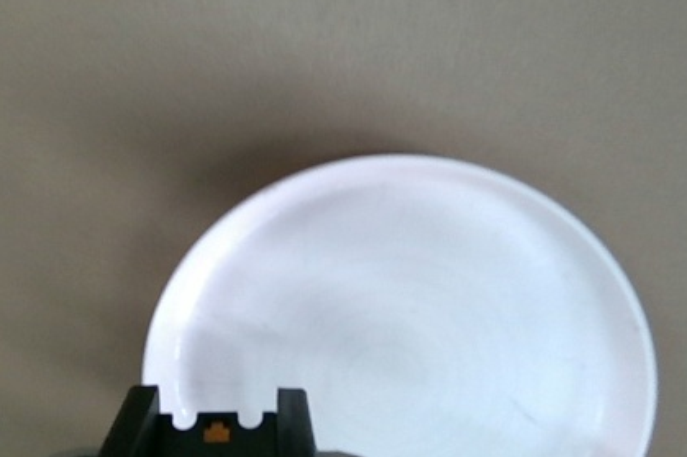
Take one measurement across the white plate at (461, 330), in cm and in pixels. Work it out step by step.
True size ≈ 17.4 cm
Edges: (192, 249), (655, 406)
Size in pixels = √((655 - 192)² + (406 - 249)²) = 489 px
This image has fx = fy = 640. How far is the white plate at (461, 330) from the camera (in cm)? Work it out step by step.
Distance from the camera = focal length × true size / size in pixels = 640 × 17.4 / 489 = 22.8 cm
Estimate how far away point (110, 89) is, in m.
0.237
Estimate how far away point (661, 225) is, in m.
0.229
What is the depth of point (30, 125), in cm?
24.2
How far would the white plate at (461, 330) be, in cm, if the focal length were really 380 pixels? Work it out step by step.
Distance from the camera = focal length × true size / size in pixels = 380 × 17.4 / 489 = 13.5 cm
